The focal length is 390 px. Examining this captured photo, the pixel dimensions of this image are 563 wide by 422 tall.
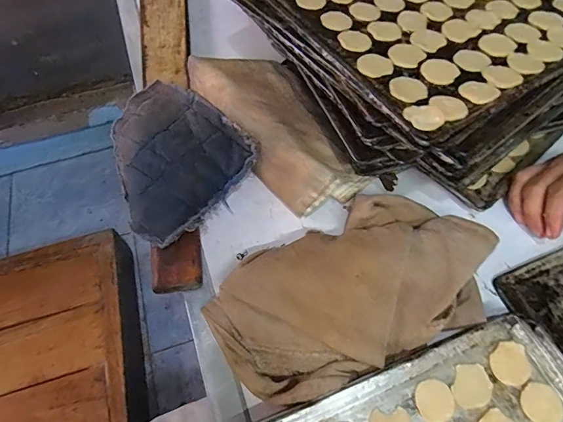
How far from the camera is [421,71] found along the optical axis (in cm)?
37.3

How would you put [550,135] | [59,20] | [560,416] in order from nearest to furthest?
[560,416]
[550,135]
[59,20]

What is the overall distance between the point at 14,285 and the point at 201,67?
0.913 m

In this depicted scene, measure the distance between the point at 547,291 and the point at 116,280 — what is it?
930mm

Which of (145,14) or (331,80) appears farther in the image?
(145,14)

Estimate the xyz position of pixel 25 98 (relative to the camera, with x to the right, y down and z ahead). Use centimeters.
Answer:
(-77.7, -34.2, 120.0)

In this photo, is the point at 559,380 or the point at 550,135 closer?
the point at 559,380

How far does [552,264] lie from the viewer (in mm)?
400

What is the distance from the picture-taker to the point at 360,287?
1.151 ft

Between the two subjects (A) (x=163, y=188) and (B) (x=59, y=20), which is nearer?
(A) (x=163, y=188)

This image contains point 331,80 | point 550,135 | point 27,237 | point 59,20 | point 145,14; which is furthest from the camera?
point 27,237

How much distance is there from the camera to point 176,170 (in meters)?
0.431

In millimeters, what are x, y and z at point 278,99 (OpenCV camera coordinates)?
(-4, -132, 467)

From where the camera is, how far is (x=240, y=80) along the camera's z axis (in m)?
0.448

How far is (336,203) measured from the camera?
44.5 cm

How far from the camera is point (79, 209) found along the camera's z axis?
1336 mm

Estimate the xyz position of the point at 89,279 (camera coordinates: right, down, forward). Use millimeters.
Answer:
(-497, 177, 1022)

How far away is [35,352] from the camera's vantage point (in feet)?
3.011

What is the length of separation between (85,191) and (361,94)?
1.267m

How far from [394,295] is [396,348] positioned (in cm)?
4.6

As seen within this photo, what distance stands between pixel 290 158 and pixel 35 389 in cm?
86.8

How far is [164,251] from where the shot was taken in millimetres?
383

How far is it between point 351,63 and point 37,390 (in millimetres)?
966
